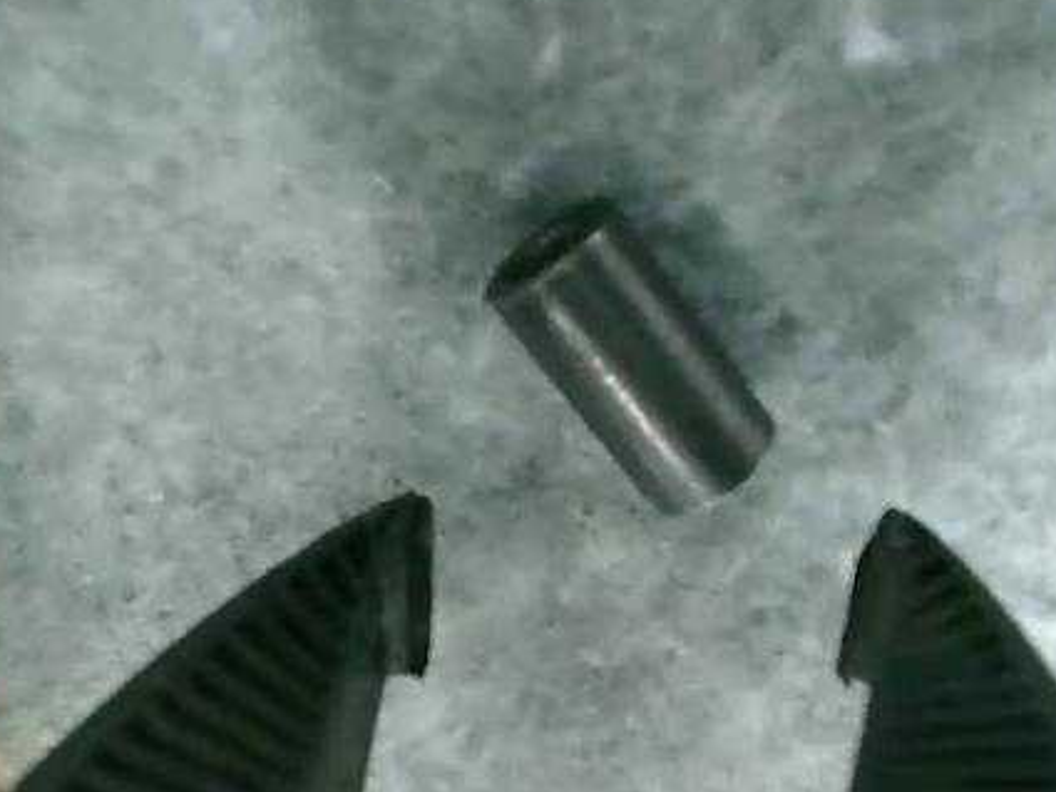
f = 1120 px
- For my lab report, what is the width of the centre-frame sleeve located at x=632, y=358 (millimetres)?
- Around 19 mm
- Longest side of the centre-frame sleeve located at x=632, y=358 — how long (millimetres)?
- Around 39 mm
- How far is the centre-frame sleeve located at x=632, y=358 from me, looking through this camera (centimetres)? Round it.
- Around 13 cm
